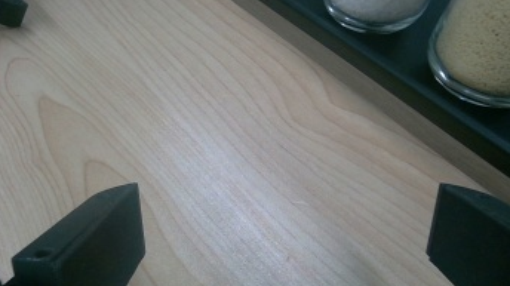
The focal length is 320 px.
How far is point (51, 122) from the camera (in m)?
0.149
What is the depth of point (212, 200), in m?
0.128
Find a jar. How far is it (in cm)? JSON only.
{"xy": [374, 15], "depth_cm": 15.5}
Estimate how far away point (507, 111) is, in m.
0.138
